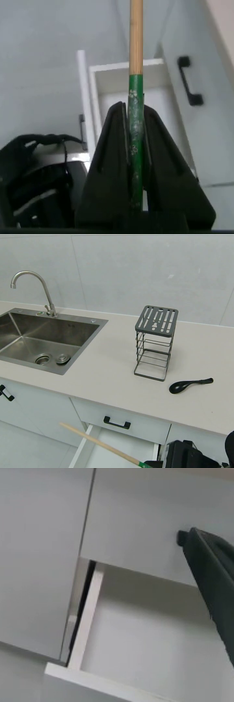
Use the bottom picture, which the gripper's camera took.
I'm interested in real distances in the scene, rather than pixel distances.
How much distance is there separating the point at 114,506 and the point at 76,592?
24.1 centimetres

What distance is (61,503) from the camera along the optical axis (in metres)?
0.51

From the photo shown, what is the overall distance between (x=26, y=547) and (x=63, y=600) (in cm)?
15.6

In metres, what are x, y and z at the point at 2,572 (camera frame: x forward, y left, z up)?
(0.676, 0.225, 0.023)

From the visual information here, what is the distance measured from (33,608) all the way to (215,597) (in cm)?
67.6

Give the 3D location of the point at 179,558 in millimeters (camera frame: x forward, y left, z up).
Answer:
(572, -88, 41)

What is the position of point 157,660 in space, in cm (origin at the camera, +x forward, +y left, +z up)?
(73.6, -7.1, -14.3)

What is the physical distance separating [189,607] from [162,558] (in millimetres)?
271

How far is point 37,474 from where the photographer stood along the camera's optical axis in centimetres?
47.2

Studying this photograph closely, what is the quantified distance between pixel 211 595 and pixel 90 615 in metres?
0.51

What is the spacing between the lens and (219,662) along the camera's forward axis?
767mm

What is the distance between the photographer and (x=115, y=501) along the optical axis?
49.4 cm

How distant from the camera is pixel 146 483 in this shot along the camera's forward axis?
465 mm

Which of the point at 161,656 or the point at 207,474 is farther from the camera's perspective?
the point at 161,656

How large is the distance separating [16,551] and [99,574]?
0.15 m

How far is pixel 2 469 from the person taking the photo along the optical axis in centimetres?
47.1

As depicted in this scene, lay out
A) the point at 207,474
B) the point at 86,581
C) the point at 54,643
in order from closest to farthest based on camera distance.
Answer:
the point at 207,474
the point at 86,581
the point at 54,643

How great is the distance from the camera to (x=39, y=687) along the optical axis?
0.98 metres

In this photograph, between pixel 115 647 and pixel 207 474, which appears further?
pixel 115 647

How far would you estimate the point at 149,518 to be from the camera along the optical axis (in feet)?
1.68

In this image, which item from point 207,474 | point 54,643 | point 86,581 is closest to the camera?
point 207,474

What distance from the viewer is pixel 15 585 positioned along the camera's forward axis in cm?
70.0
